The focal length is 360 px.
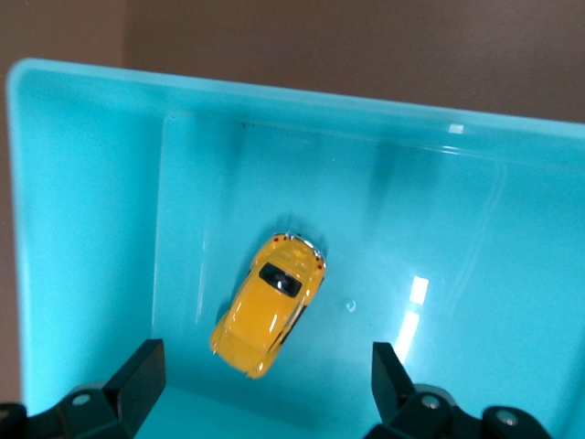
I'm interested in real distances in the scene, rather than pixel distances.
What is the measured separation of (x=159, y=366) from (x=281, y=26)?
20.0 cm

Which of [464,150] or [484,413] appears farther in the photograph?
[464,150]

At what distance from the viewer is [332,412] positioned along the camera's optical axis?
0.849 ft

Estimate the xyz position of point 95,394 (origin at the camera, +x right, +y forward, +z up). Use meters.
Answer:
(-0.062, 0.109, -0.054)

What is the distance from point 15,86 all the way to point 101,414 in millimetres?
142

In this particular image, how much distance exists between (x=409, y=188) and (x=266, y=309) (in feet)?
0.377

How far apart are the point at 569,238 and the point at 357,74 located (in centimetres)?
15.6

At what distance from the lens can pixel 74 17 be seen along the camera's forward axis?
0.252 meters

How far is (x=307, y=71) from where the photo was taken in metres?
0.219

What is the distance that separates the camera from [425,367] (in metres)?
0.236

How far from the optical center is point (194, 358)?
28.0 cm

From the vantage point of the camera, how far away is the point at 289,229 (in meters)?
0.241

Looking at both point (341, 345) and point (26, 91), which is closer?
point (26, 91)

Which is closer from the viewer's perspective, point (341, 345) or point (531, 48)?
point (531, 48)

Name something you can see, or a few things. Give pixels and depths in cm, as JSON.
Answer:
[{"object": "yellow beetle car", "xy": [271, 305], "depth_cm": 21.5}]

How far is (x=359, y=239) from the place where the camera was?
0.231 metres

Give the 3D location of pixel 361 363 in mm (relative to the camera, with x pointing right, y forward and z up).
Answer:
(47, 246, -100)

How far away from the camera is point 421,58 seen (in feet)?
0.664
